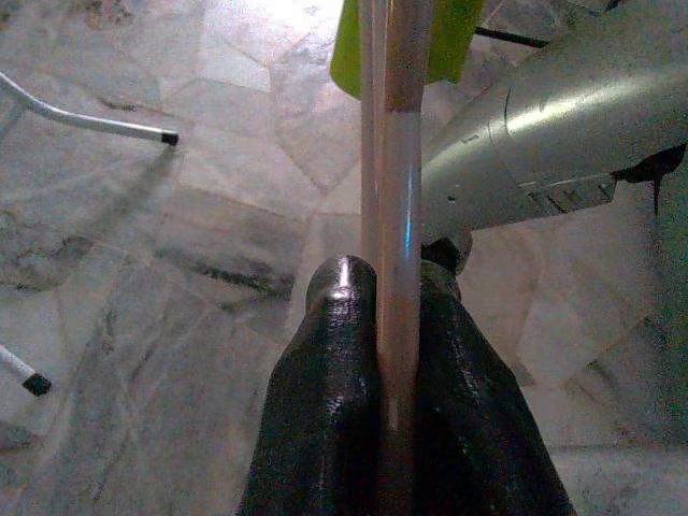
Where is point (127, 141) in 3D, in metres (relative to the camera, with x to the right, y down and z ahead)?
(-0.436, -0.229, 0.852)

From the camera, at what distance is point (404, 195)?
0.07 metres

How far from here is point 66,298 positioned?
72.2 centimetres

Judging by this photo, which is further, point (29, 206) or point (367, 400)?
point (29, 206)

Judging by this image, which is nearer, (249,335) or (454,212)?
(454,212)

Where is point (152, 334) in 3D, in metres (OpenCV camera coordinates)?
(-0.323, 0.127, 0.712)

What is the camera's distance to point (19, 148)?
824 millimetres

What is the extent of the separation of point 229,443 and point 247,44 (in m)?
0.83

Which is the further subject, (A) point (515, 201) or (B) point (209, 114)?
(B) point (209, 114)

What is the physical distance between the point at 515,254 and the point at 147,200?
711 mm

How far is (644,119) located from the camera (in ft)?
0.65

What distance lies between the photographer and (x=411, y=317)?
0.06 meters

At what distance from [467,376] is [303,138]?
2.902 ft

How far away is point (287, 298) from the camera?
75.9cm

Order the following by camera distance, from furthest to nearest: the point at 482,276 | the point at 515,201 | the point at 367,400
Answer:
the point at 482,276 → the point at 515,201 → the point at 367,400

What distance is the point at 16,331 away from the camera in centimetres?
69.4

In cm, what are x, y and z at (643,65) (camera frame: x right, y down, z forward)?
(13.2, -8.6, 19.4)

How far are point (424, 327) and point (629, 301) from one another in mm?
954

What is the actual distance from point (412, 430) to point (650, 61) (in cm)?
21.3

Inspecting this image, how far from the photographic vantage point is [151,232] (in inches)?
30.77

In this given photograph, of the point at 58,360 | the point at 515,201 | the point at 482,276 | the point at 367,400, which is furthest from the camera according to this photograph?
the point at 482,276

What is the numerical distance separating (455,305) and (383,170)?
2.5 centimetres

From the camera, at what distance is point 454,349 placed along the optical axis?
63 millimetres
